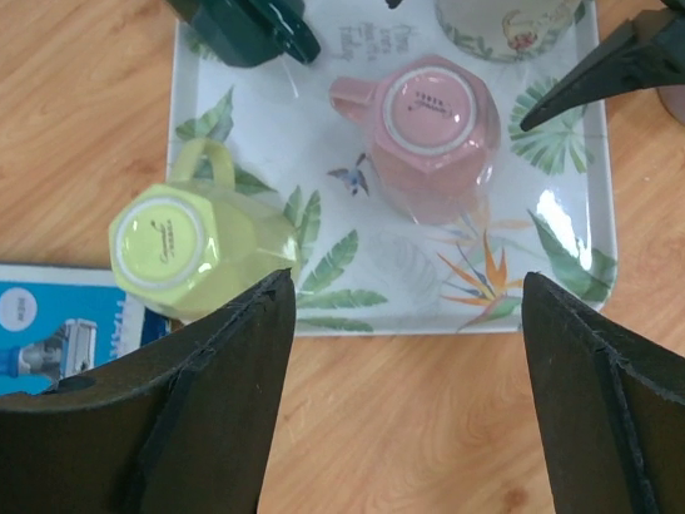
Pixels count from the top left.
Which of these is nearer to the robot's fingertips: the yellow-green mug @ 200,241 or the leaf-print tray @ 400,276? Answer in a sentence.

Of the two candidates, the yellow-green mug @ 200,241 and the leaf-print tray, the one nearest the TCP is the yellow-green mug.

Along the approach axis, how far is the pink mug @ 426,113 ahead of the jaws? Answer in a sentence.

Along the tool axis, the pink mug @ 426,113 sits beyond the tool tip by 13.6 cm.

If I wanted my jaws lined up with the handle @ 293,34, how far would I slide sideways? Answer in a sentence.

I need to move sideways to line up with the handle @ 293,34, and the move is 7.6 cm to the left.

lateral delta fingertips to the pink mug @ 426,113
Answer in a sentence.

Laterally, the pink mug @ 426,113 lies away from the gripper tips by 0.8 cm to the right.

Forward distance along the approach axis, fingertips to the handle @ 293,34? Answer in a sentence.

The forward distance from the fingertips along the approach axis to the handle @ 293,34 is 23.3 cm.

